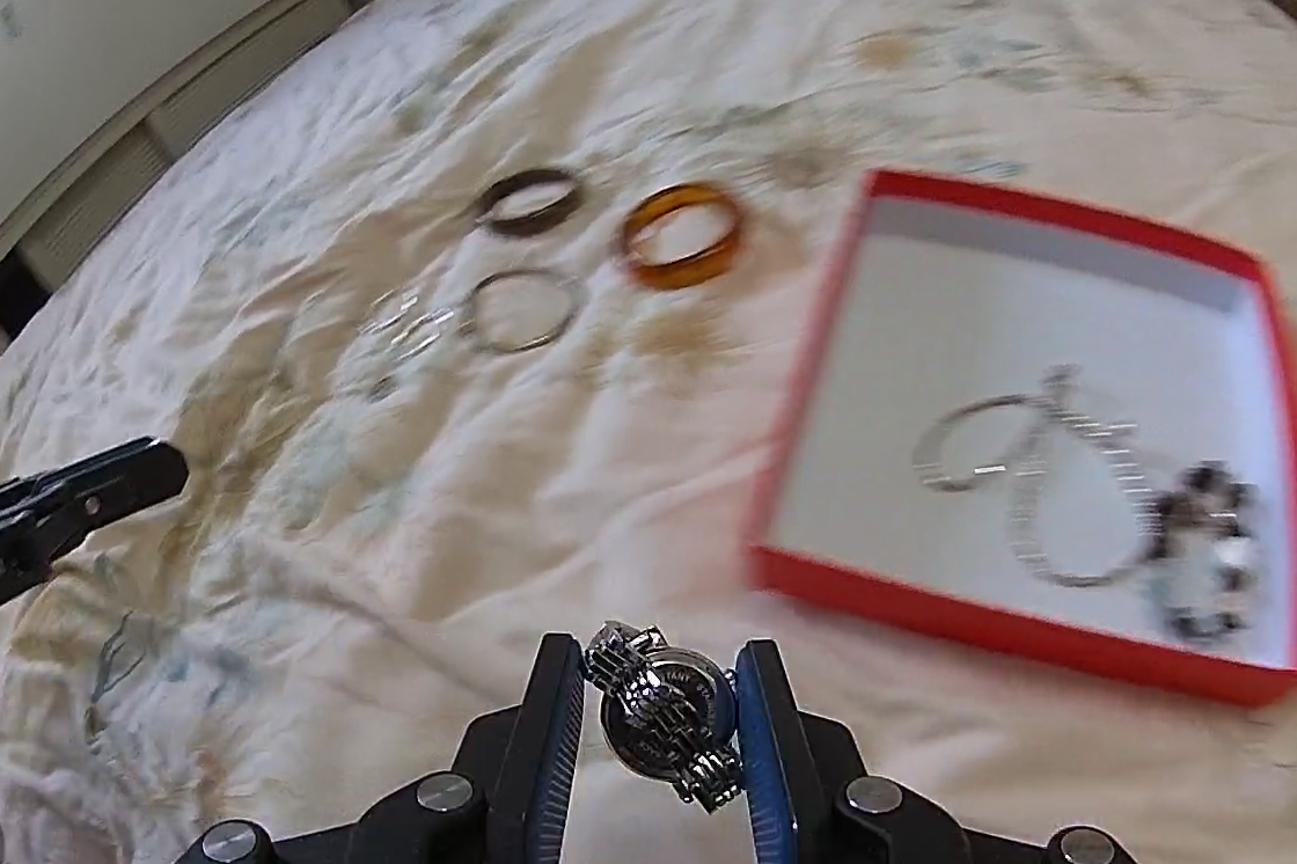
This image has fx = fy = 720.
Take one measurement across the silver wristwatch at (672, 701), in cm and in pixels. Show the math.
Actual size ≈ 2.4 cm
Edges: (632, 772), (700, 654)
Size in the image = √((700 − 632)² + (772 − 654)²) = 136 px
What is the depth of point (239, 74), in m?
1.434
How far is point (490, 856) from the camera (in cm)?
6.8
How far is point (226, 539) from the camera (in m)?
0.336
